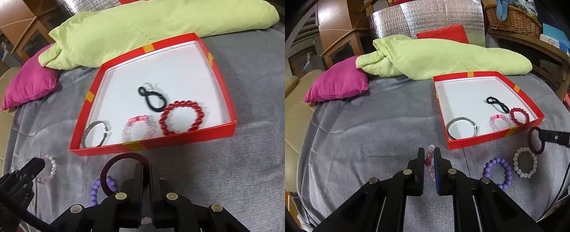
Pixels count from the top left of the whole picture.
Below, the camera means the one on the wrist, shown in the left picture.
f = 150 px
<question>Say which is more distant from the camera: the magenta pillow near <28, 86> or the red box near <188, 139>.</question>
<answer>That would be the magenta pillow.</answer>
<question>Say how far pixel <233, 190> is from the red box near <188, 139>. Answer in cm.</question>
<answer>Roughly 8.3 centimetres in a straight line.</answer>
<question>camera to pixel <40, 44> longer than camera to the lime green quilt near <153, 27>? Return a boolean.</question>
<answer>true</answer>
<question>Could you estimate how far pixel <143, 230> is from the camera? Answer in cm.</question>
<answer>About 13.4 centimetres from the camera.</answer>
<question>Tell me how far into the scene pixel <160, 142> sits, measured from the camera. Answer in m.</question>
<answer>The camera is 0.175 metres from pixel <160, 142>.</answer>
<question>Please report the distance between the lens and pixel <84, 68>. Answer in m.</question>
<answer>Close to 0.515 metres.</answer>
